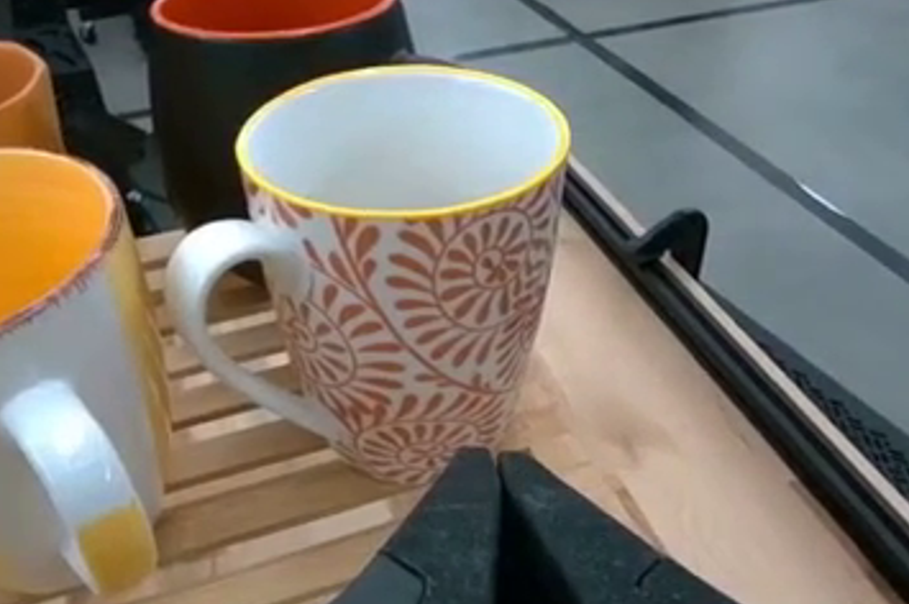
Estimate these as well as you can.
<question>Should a claim that the white handle at pixel x=108, y=546 takes up less space than the patterned mug at pixel x=403, y=157 be corrected?</question>
<answer>no</answer>
<question>In an unmirrored copy of the camera image, which side of the white handle at pixel x=108, y=546 would the patterned mug at pixel x=403, y=157 appear on: right or left?</question>
<answer>right</answer>
<question>If you read the photo like a line of English text, does the white handle at pixel x=108, y=546 come before or after the middle?</question>
<answer>before</answer>
<question>If the gripper ignored the item closer to the image's bottom edge, which of the patterned mug at pixel x=403, y=157 or the white handle at pixel x=108, y=546 would it pick?</question>
<answer>the patterned mug</answer>
<question>Scanned at equal distance, which of the patterned mug at pixel x=403, y=157 or the white handle at pixel x=108, y=546 would fill more pixels of a time-of-flight sensor's image?</question>
<answer>the patterned mug</answer>
<question>Suppose a cable pulls the white handle at pixel x=108, y=546 and the patterned mug at pixel x=403, y=157 toward the lens at the same speed. Does the patterned mug at pixel x=403, y=157 arrive first?</question>
<answer>no</answer>
